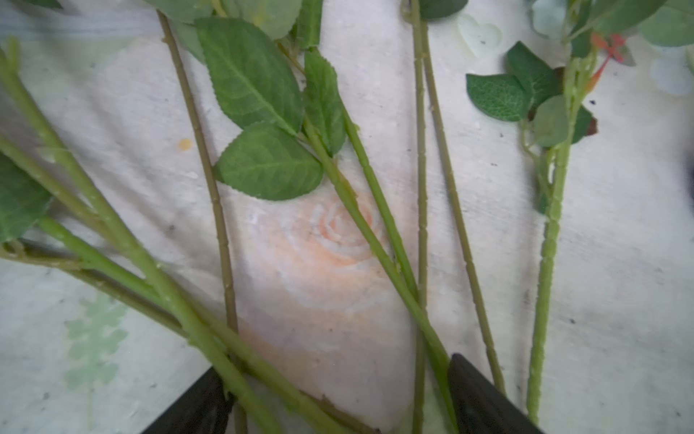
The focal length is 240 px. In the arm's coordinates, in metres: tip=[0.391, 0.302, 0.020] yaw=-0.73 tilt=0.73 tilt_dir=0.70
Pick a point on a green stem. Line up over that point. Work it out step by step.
Green stem: pixel (446, 165)
Where the gripper would land: (338, 358)
Offset right in the picture ≈ 0.060 m
Offset up in the picture ≈ 0.091 m
Picture right, in the arm's axes = (cos(yaw), sin(yaw)) = (cos(-0.73), sin(-0.73)) = (0.745, -0.667)
Picture up, in the arm's axes = (-sin(yaw), cos(yaw)) = (0.667, 0.745)
Move = offset right × picture right + offset up × picture up = 0.060 × (0.745, -0.667) + 0.091 × (0.667, 0.745) = (0.105, 0.028) m
Goal = tip + move = (0.391, 0.302) + (0.105, 0.028) = (0.496, 0.330) m
Distance to move = √(0.105² + 0.028²) = 0.109 m
Already lined up (within 0.02 m)? 0.109 ≥ 0.02, so no
